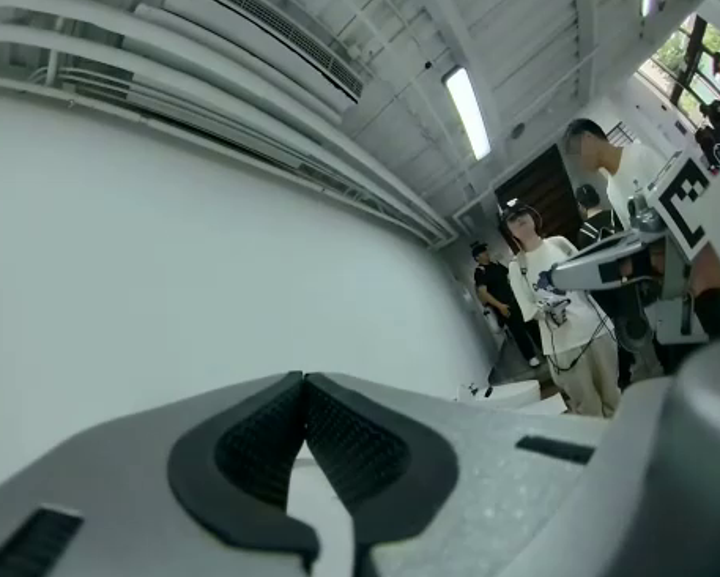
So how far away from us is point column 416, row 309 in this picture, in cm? around 236 cm
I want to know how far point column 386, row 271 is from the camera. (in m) around 2.25 m
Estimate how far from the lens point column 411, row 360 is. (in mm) around 1802 mm
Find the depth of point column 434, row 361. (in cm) around 209 cm
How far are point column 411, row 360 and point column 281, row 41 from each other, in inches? around 87 in
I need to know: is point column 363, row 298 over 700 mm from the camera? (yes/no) yes
